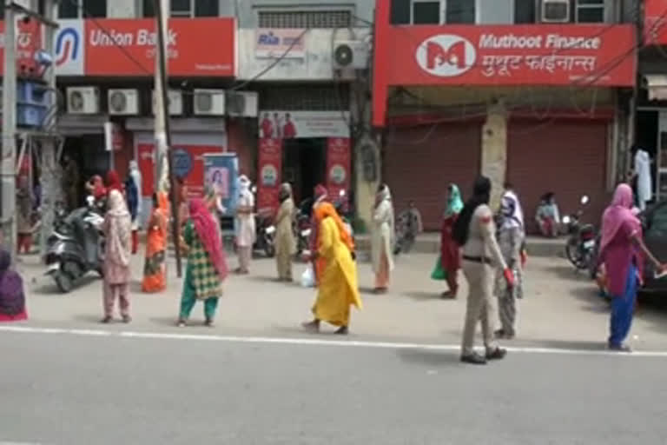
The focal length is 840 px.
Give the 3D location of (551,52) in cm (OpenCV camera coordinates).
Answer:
(432, -336, 1655)

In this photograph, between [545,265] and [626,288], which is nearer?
[626,288]

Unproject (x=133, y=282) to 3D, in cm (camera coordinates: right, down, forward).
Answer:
(-303, 91, 1265)

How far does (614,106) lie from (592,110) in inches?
17.8

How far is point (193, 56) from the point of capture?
17.4m

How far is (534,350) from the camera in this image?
844 cm

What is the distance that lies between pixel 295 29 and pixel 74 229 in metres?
7.91

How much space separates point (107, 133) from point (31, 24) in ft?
9.03

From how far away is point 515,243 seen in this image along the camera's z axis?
8938 mm

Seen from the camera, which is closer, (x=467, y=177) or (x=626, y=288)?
(x=626, y=288)

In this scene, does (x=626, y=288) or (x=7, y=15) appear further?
(x=7, y=15)

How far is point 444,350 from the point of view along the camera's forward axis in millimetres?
8336

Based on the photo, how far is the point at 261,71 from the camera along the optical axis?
58.0 feet

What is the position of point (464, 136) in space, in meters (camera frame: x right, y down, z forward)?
(2.82, -1.87, 18.08)

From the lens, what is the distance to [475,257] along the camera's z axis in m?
7.64

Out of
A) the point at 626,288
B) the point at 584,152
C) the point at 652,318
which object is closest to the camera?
the point at 626,288

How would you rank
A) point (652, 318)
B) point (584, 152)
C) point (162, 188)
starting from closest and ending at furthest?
1. point (652, 318)
2. point (162, 188)
3. point (584, 152)

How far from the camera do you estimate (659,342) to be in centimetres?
920

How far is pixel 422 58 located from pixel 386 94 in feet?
3.54

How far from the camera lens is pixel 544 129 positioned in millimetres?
17828

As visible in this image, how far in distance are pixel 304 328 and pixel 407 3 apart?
10733mm

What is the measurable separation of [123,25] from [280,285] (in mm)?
7874

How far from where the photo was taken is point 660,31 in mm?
15977
